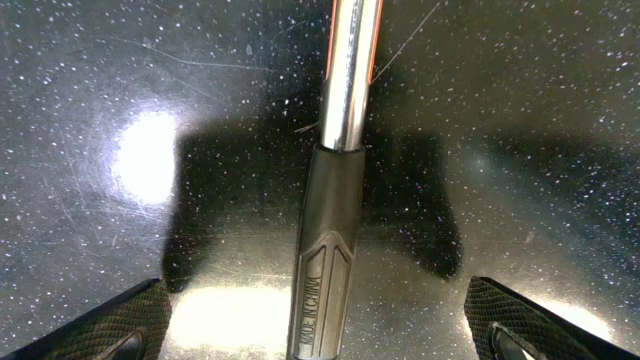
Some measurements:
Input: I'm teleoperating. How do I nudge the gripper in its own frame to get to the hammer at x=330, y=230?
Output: 0.3 cm to the right, 2.3 cm up and 0.5 cm back
